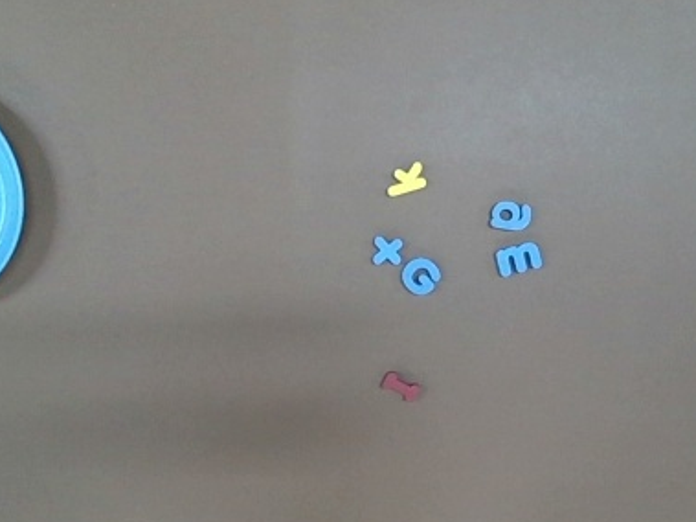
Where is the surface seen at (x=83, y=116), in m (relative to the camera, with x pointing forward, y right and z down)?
(0.632, -0.228, -0.124)

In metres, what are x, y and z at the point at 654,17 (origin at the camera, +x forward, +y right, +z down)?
(0.593, 0.254, -0.201)

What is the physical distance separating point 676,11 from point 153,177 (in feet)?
1.52

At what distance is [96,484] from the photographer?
66.5cm

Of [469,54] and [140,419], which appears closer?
[469,54]

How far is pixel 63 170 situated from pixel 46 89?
6.9cm

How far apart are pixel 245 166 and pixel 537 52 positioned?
0.869 feet

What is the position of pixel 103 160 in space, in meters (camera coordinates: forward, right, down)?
(0.635, -0.213, -0.086)

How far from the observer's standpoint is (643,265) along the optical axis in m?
0.61

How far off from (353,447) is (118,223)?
292mm

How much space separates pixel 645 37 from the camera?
1.950 ft

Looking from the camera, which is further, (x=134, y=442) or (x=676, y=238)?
(x=134, y=442)

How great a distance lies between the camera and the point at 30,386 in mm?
660

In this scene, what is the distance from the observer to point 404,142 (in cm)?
61.6

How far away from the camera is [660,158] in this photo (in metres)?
0.60

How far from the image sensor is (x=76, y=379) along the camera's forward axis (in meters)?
0.66

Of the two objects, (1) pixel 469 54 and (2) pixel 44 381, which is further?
(2) pixel 44 381

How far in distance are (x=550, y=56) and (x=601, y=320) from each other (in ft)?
0.76

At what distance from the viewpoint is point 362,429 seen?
64.3 centimetres

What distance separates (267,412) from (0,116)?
0.35m

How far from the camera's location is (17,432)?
66.6cm
